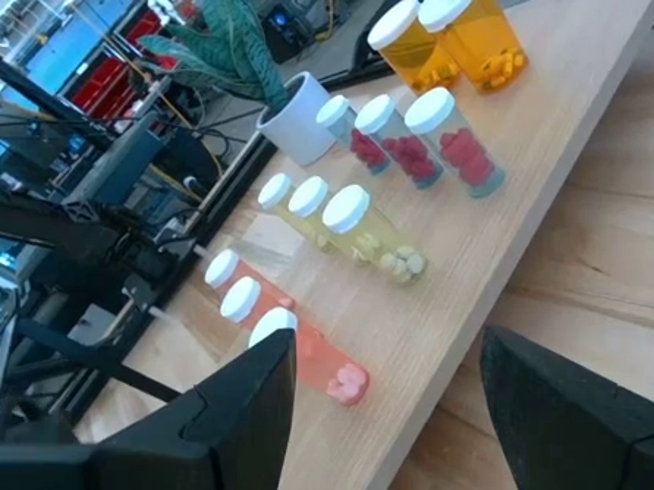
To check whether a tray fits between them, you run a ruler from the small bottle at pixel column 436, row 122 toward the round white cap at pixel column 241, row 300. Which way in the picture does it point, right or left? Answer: left
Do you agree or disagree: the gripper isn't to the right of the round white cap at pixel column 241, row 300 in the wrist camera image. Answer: disagree
